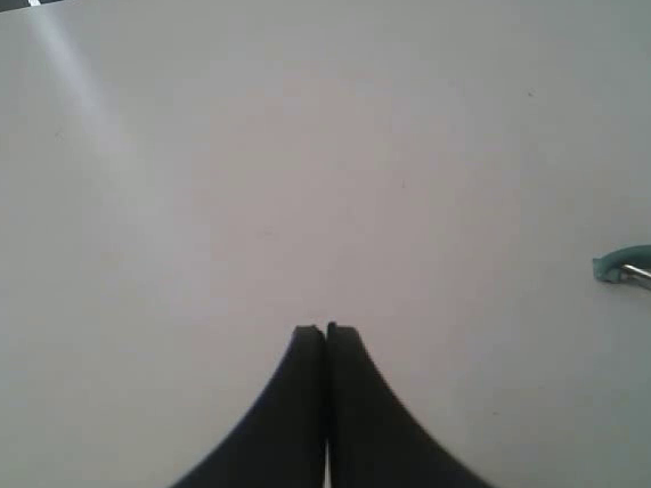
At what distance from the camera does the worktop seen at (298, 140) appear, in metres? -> Looks like 0.390 metres.
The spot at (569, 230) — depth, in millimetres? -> Its depth is about 294 millimetres.
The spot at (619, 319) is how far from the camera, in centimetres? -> Close to 25.3 centimetres.
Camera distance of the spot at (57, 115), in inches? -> I'd estimate 18.4 inches.
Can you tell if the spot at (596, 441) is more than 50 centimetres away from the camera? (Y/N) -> N.
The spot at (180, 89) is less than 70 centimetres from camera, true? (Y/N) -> Y.
